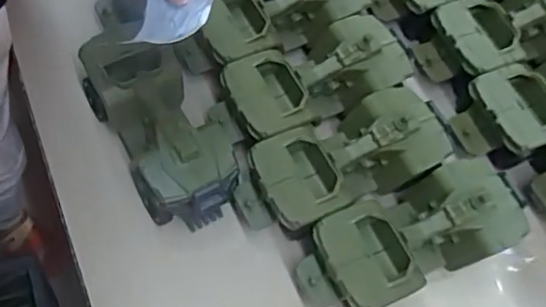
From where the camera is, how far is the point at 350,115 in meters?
0.587

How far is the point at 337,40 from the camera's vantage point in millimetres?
589

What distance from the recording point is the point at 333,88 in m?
0.592

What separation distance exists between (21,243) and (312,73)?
2.580ft

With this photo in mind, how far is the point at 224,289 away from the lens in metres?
0.542

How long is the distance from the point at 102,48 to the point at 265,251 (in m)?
0.230

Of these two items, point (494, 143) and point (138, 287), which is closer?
point (138, 287)

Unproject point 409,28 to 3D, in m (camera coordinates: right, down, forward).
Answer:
(0.132, -0.126, 0.646)

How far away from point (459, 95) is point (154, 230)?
12.78 inches

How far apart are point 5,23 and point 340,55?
309 mm

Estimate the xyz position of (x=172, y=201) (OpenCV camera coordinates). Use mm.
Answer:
(-82, 39, 491)

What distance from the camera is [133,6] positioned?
563mm

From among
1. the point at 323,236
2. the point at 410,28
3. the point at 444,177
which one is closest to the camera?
the point at 323,236

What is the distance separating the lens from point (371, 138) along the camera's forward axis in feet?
1.776

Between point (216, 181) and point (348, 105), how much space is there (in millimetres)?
167

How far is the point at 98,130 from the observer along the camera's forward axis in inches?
22.20

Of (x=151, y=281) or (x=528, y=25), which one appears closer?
(x=151, y=281)

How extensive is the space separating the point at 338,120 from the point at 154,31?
258 mm

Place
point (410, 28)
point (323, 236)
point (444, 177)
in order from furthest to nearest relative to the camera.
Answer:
point (410, 28) > point (444, 177) > point (323, 236)

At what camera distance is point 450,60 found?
2.073ft

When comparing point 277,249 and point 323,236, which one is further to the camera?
point 277,249

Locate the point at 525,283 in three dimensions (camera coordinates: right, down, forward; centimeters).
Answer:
(21.3, 11.1, 58.8)

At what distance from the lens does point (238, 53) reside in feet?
1.835
